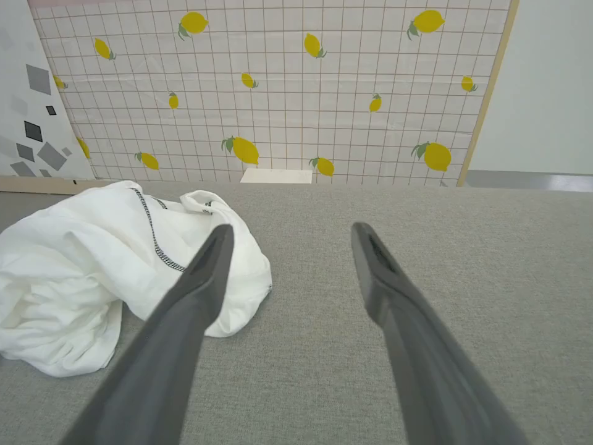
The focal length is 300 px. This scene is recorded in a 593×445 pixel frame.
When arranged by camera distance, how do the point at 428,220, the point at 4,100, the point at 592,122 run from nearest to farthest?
the point at 428,220, the point at 4,100, the point at 592,122

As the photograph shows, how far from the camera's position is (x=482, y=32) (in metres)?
0.721

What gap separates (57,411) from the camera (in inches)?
7.74

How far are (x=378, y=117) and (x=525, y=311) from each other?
0.708 metres

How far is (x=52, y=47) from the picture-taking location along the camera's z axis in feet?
2.580

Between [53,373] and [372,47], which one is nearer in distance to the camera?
[53,373]

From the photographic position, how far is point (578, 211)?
394 millimetres

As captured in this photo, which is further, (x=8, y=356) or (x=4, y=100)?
(x=4, y=100)

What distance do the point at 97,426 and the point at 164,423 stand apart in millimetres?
13

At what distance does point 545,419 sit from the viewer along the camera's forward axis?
193 mm

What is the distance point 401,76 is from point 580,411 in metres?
0.786

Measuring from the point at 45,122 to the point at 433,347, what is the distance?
125.0cm

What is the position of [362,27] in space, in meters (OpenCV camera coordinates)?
(0.163, -0.483, 0.733)

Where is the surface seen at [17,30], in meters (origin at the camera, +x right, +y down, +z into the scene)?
(-0.785, -0.541, 0.757)

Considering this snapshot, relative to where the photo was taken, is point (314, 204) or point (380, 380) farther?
point (314, 204)

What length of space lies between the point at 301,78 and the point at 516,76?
67.1cm

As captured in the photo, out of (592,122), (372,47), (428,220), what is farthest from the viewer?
(592,122)

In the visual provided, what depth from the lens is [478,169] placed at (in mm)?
1102

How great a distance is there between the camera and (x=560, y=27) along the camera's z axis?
83.2cm

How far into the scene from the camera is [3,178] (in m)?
1.055

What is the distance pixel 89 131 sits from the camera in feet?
3.060

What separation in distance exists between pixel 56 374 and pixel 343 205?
1.074 feet

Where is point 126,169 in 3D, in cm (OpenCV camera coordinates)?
(-58.8, -18.3, 100.9)
